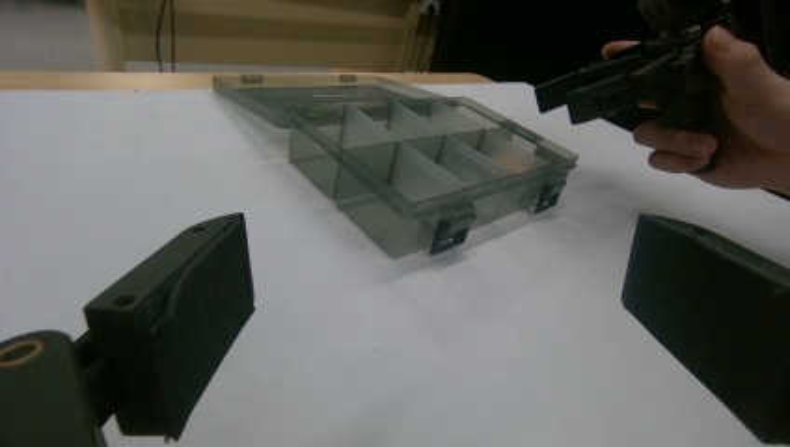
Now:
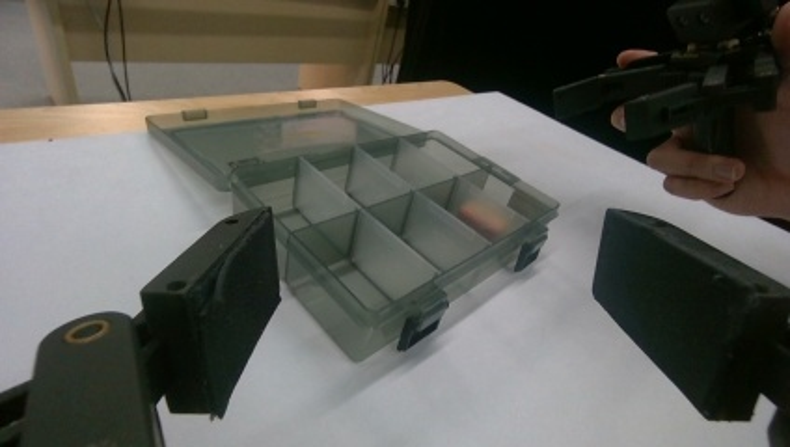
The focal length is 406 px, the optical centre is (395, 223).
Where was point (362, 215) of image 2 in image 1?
[401, 145]
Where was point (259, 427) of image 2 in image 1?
[316, 291]
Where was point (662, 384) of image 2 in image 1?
hidden
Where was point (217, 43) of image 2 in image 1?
[256, 46]
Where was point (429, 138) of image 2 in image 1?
[459, 104]
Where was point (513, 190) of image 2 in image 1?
[536, 147]
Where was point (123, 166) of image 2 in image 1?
[195, 112]
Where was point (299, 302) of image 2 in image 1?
[346, 216]
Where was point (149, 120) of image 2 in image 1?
[216, 78]
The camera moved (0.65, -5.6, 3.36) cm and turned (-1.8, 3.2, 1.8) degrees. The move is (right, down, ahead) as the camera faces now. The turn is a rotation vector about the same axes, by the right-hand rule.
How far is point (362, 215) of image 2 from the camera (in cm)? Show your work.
Match in image 1: (401, 145)
Lens distortion: small
Without the rotation = (401, 145) rotated by (1.8, -3.2, -1.8) degrees = (376, 132)
Disparity in y = 132 − 215 = -83 px
Pixels from centre = 132 − 223 = -91 px
Depth = (focal length × move down − pixels from centre × move ahead) ÷ disparity = (406 × (-5.6) − (-91) × 3.36) ÷ (-83) = (-2273.6 − (-305.76)) ÷ (-83) = -1967.84 ÷ (-83) = 23.7 cm
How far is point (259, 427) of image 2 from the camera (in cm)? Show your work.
Match in image 1: (316, 291)
Lens distortion: small
Without the rotation = (316, 291) rotated by (1.8, -3.2, -1.8) degrees = (295, 282)
Disparity in y = 282 − 427 = -145 px
Pixels from centre = 282 − 223 = 59 px
Depth = (focal length × move down − pixels from centre × move ahead) ÷ disparity = (406 × (-5.6) − 59 × 3.36) ÷ (-145) = (-2273.6 − 198.24) ÷ (-145) = -2471.84 ÷ (-145) = 17.0 cm
